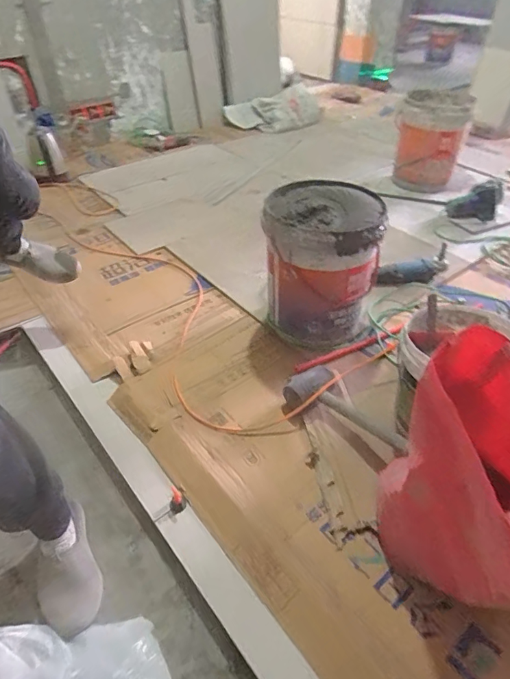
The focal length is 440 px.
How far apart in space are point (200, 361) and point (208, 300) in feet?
0.816

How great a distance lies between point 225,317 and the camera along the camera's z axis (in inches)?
51.96

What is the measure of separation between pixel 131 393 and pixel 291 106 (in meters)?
1.943

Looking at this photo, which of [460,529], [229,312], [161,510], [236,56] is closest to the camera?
[460,529]

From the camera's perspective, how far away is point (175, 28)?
6.862ft

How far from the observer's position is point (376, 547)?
81.5cm

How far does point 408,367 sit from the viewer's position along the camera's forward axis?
2.891ft

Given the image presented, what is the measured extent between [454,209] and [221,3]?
1517 mm

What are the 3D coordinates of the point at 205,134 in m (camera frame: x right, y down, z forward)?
(-0.264, -1.091, 2.359)

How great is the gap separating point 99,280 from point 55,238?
0.351 metres

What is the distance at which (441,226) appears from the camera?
5.126 feet

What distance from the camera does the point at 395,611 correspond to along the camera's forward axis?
0.739 metres

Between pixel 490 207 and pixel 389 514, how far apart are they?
4.133ft

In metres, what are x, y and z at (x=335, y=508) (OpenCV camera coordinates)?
(0.159, 0.333, 0.873)

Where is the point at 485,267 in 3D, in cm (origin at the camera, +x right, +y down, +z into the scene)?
(76.6, -23.8, 147.4)

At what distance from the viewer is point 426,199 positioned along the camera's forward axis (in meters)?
1.683

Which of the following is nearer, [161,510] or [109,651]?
[109,651]

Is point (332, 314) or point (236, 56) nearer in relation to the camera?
point (332, 314)

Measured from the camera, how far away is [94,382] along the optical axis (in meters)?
1.130

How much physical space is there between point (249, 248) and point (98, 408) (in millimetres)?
1238

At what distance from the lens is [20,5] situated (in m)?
1.734

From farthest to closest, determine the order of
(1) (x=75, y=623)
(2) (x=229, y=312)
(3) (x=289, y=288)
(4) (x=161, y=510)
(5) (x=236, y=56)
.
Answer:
(5) (x=236, y=56)
(2) (x=229, y=312)
(3) (x=289, y=288)
(4) (x=161, y=510)
(1) (x=75, y=623)

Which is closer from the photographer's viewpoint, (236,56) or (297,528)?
(297,528)
